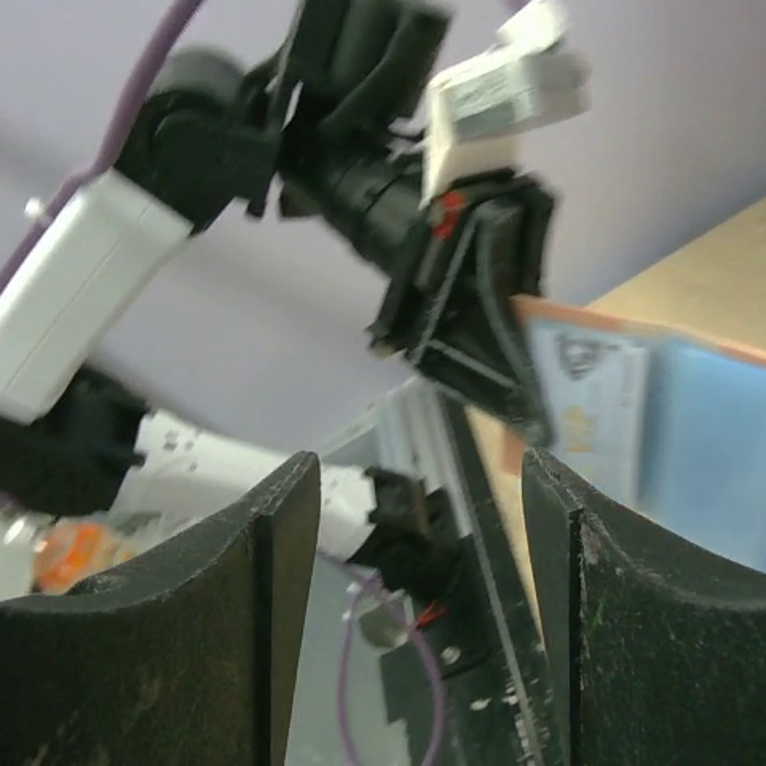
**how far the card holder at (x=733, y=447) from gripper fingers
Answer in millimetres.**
155 mm.

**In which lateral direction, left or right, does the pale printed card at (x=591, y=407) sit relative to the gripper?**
Right.

